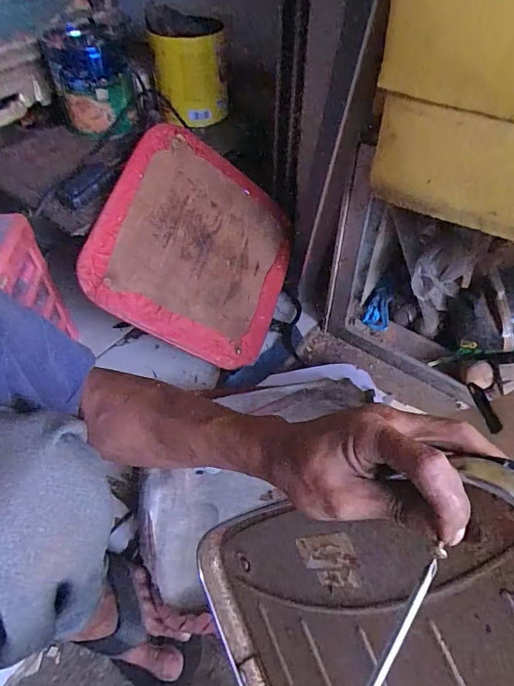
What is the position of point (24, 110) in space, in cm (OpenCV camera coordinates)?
(-42.6, -42.6, 79.0)

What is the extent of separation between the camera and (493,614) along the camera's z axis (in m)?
0.252

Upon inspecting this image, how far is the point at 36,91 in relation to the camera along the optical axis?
2.600 ft

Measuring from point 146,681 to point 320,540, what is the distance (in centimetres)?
35.7

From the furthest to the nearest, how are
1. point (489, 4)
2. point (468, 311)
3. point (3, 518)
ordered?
point (468, 311) → point (489, 4) → point (3, 518)

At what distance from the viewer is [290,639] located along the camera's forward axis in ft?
1.311

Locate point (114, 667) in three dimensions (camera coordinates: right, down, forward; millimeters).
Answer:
(-177, 402, 535)

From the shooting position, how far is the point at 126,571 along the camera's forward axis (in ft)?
1.850

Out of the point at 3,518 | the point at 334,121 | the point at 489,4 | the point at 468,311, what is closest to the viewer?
the point at 3,518

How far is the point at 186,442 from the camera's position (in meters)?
0.334

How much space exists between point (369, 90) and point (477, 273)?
13.74 inches

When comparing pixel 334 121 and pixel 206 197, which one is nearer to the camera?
pixel 206 197

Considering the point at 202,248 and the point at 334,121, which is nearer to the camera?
the point at 202,248

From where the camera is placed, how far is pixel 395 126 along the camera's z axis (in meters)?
0.505

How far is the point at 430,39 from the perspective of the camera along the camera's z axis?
18.16 inches

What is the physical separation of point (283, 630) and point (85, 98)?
0.858m

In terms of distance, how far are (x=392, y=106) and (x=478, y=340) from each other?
1.497 ft

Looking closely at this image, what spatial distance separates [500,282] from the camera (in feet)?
2.391

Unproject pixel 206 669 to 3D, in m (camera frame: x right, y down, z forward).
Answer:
(-0.062, 0.401, 0.529)

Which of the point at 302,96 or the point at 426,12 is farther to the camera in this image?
the point at 302,96

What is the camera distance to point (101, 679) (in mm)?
527

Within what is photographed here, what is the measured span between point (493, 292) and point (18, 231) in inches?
30.24

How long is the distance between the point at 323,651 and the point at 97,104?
86.5cm
